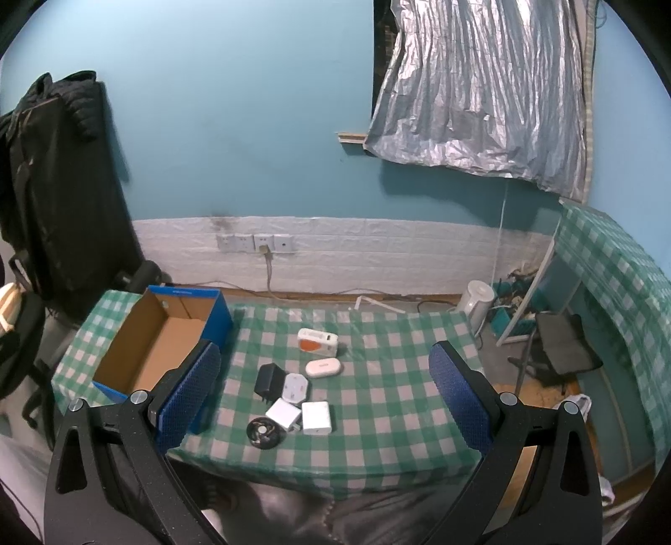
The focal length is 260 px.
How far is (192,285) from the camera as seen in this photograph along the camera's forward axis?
1258 mm

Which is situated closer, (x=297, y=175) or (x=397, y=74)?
(x=397, y=74)

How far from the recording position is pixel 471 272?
1.097 m

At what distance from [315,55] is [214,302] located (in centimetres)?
79.4

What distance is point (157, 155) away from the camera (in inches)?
32.39

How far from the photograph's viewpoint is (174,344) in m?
0.560

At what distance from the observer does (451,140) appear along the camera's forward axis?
706 millimetres

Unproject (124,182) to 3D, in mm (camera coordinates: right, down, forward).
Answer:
(-944, -424, 892)

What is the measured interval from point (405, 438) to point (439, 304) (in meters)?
0.915

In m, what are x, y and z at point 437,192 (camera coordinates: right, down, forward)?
(0.425, -0.300, 0.879)

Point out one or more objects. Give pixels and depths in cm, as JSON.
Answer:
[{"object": "black disc", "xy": [263, 432], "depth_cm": 38.2}, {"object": "table", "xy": [377, 403], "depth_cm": 47.5}, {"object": "round-cornered white plug", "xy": [296, 387], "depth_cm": 48.3}, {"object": "white oval case", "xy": [324, 368], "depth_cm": 51.8}, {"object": "black charger", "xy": [269, 380], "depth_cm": 45.8}]

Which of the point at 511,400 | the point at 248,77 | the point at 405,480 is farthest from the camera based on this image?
the point at 248,77

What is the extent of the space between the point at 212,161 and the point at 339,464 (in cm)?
100.5

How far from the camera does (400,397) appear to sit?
1.583 feet

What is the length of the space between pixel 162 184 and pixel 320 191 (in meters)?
0.689

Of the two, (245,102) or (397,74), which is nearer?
(397,74)

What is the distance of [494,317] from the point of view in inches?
40.71

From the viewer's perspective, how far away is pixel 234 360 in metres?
0.523
